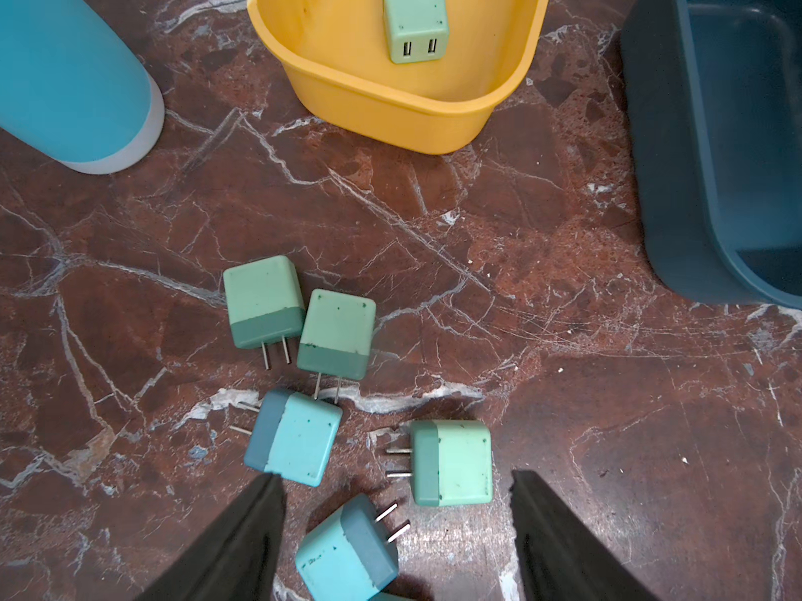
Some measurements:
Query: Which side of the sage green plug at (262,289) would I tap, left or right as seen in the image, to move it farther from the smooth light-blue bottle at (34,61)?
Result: left
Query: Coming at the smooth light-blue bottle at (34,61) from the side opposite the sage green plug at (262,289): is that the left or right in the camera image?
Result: left
